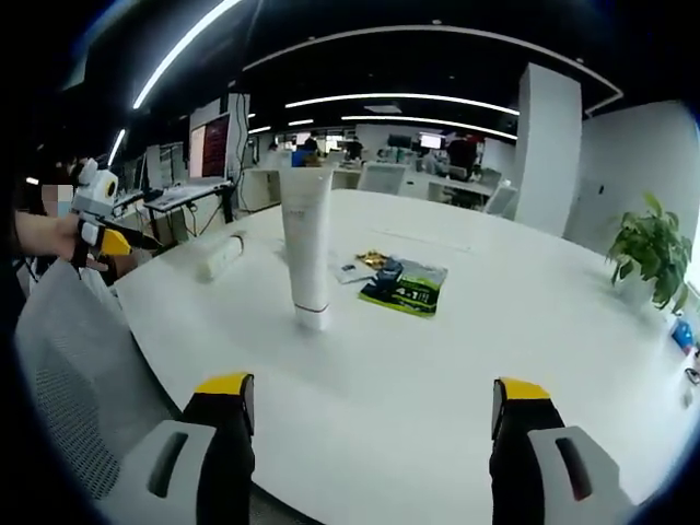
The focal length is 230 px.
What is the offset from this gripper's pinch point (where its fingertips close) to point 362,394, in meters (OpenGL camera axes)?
(-0.013, -0.063, -0.074)

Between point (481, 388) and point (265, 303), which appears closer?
point (481, 388)

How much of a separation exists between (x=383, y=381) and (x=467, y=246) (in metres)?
0.471

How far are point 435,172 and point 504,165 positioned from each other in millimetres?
2965

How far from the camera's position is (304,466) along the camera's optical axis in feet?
0.429

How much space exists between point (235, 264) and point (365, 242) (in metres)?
0.299

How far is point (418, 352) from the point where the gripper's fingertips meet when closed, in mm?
142

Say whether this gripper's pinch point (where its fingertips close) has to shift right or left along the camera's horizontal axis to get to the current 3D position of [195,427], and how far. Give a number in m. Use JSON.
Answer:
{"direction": "left", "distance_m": 0.071}

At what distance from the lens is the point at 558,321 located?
11.69 inches

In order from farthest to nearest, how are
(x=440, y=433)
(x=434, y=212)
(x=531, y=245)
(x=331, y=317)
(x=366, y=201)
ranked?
1. (x=366, y=201)
2. (x=434, y=212)
3. (x=531, y=245)
4. (x=331, y=317)
5. (x=440, y=433)

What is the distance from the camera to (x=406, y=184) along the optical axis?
2331 mm

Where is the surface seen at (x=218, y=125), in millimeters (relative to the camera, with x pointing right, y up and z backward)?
(-498, 502, -549)

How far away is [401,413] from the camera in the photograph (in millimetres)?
183

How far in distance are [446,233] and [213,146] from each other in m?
0.835

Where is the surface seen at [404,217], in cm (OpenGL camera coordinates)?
(13.8, 18.9, -76.7)

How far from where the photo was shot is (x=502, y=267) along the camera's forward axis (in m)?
0.471

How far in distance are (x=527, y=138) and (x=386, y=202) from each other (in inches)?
97.30

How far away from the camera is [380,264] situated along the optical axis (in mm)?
438

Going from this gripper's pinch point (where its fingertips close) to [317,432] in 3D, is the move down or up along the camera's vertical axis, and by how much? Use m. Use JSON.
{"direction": "down", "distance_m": 0.084}

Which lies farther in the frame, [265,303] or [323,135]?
[323,135]

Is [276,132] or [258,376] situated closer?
[258,376]

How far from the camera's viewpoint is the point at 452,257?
496mm

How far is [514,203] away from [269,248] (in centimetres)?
290.5

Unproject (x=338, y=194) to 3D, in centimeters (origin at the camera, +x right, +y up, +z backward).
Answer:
(-12.7, 38.8, -109.7)

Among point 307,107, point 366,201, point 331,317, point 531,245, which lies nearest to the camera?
point 331,317

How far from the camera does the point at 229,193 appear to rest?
720 millimetres

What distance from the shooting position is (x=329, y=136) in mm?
5272
